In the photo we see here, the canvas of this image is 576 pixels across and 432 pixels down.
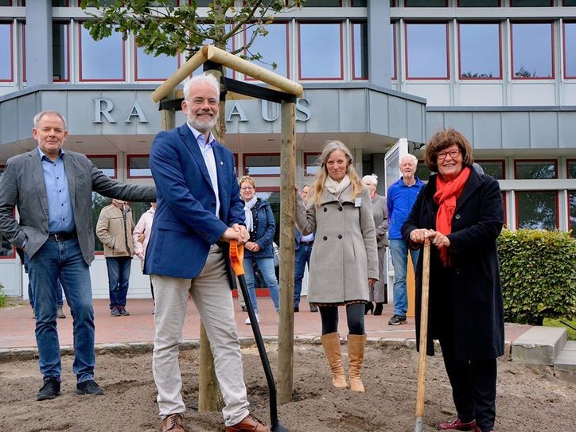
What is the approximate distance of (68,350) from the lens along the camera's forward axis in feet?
22.8

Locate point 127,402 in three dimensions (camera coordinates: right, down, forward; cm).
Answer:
(-113, 131, 469)

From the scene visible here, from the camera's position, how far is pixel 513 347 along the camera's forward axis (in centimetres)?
684

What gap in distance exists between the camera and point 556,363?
665cm

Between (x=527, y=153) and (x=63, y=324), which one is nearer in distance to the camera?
(x=63, y=324)

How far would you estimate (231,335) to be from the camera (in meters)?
4.09

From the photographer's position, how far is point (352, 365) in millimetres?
5279

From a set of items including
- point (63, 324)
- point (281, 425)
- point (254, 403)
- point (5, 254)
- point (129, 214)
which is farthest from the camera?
point (5, 254)

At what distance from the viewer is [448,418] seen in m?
4.82

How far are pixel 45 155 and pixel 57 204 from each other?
1.30 feet

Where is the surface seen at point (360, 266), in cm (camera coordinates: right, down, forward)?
(57, 39, 530)

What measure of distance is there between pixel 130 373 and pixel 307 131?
28.9ft

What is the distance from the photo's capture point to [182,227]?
394cm

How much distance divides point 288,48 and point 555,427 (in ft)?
46.7

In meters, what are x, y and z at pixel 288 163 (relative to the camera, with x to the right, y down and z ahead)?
(0.00, -0.39, 4.98)

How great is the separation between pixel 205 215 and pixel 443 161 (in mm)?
1666

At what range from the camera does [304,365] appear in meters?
6.38

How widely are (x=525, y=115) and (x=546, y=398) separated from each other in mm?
12433

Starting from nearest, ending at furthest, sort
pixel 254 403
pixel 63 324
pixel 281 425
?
pixel 281 425
pixel 254 403
pixel 63 324

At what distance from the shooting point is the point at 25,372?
6.47m

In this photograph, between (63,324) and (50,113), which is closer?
(50,113)

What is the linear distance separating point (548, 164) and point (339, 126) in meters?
7.53

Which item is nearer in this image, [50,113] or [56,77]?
[50,113]
